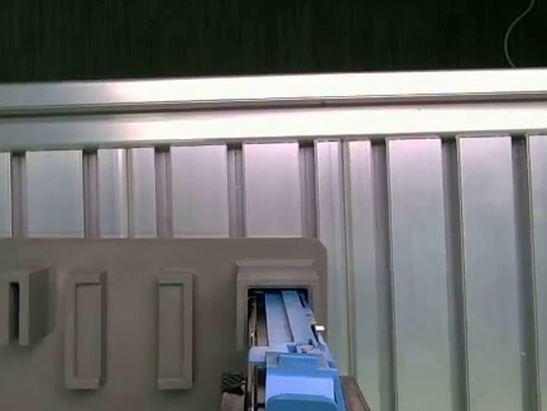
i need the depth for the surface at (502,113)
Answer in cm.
It's roughly 27.9 centimeters from the lens.
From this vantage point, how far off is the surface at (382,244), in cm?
Around 27.9 centimeters.
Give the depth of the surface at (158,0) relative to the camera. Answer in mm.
About 1064 millimeters from the camera.
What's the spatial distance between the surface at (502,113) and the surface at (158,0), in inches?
37.7 inches
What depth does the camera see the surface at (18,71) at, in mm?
1062 millimeters.
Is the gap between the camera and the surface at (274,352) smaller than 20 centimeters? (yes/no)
yes
